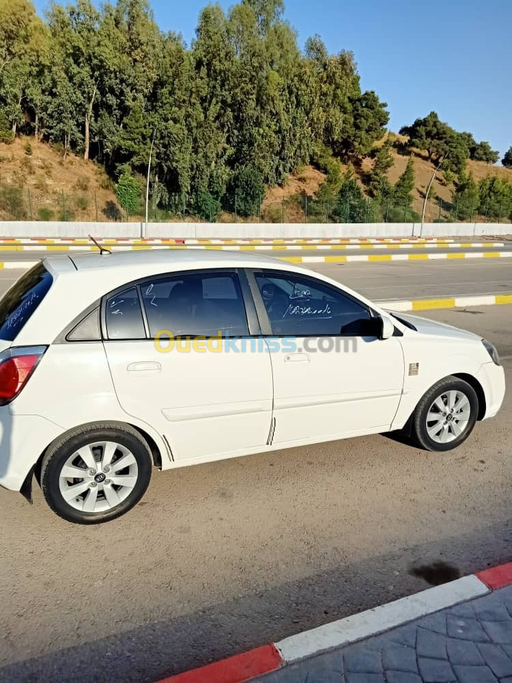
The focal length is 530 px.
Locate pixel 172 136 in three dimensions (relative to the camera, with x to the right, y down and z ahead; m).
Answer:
(-7.30, -17.84, 46.28)

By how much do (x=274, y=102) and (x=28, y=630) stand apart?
189ft

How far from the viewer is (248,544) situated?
122 inches

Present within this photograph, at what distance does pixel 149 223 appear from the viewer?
122 feet

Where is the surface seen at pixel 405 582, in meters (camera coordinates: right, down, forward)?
(0.78, 1.27, 2.79)

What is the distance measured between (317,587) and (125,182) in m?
44.8

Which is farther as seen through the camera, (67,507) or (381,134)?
(381,134)

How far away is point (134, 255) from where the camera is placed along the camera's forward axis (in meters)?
3.74

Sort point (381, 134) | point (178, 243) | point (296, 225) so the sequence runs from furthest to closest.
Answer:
point (381, 134), point (296, 225), point (178, 243)

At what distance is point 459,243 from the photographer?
30.8 m

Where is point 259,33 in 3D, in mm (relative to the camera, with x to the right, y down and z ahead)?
(426, -34922, 60219)

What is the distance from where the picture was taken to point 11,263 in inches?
595

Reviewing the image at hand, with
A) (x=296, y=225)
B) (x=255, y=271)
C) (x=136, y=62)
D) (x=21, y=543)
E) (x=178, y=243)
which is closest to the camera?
(x=21, y=543)

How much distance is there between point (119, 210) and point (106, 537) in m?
44.2

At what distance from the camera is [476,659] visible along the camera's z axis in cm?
225

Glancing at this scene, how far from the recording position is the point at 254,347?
347 centimetres

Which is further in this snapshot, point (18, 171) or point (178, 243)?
point (18, 171)

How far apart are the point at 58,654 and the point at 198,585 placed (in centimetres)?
73

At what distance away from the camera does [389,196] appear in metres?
57.1

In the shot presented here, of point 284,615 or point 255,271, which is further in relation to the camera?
point 255,271

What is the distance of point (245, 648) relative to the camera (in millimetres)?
2340

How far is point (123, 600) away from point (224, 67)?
5635 cm

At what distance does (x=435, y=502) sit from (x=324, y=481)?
77 cm
